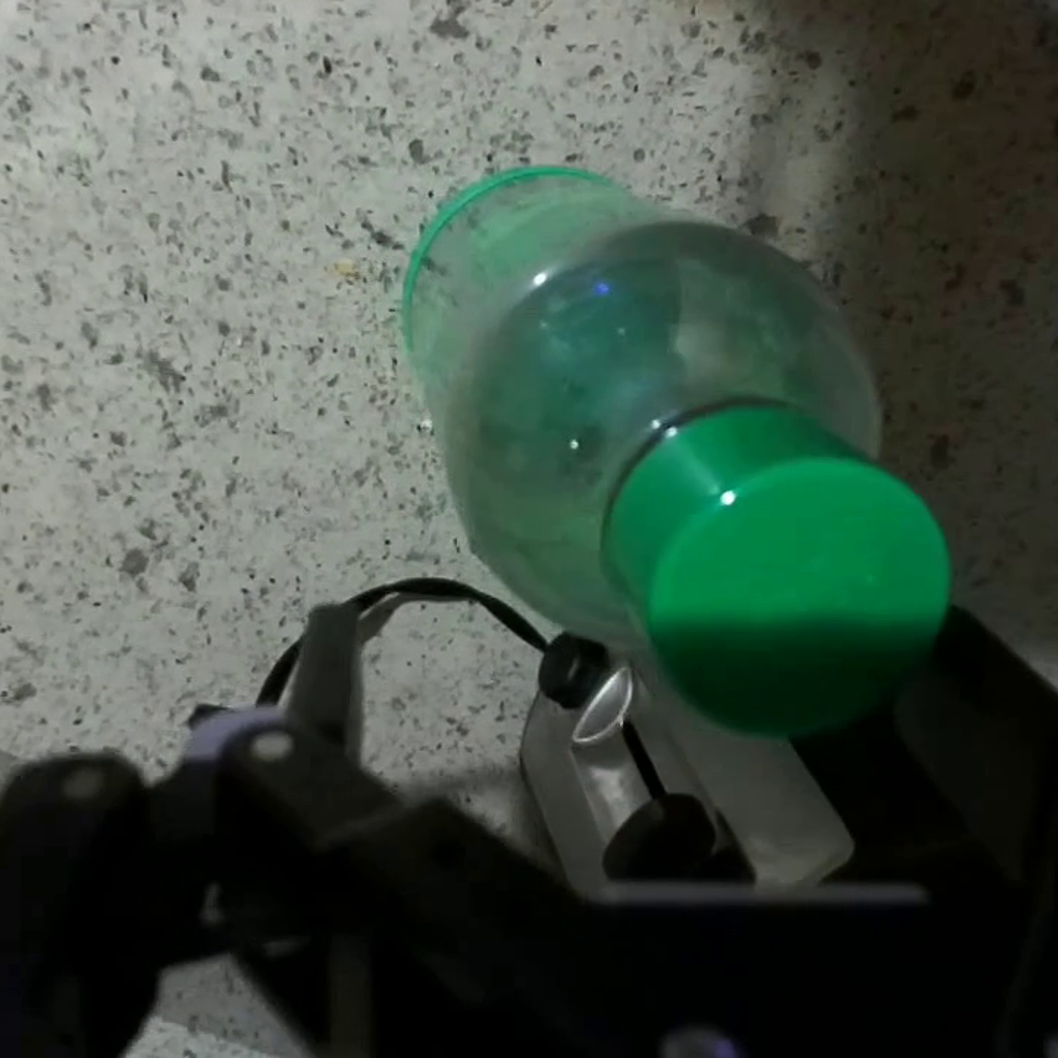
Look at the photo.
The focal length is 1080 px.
Is the green lid closer to the camera or farther from it than the granite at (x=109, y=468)?
closer
Getting the granite to the green lid means moving it which way on screen, right or left?
right
Looking at the frame, which way is the green lid from the bottle, up or down?
down
Can you confirm whether the green lid is wider than 90 mm?
No
To bring the bottle to the granite, is the motion to the right or to the left in the image?
left
which direction in depth does the bottle travel to get to the granite: farther from the camera or closer to it?
farther
